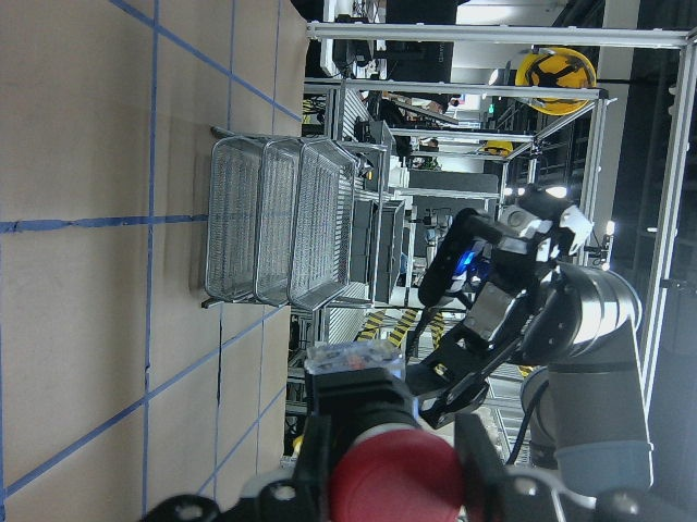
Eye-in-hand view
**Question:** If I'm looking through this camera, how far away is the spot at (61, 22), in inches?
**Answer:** 18.3 in.

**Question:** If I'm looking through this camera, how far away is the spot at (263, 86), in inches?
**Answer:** 39.4 in.

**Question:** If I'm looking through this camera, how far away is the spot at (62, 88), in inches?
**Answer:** 18.7 in.

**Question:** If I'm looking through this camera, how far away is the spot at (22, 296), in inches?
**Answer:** 17.8 in.

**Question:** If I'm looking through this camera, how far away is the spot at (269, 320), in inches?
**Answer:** 46.8 in.

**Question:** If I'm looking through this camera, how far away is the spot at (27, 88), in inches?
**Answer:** 17.1 in.

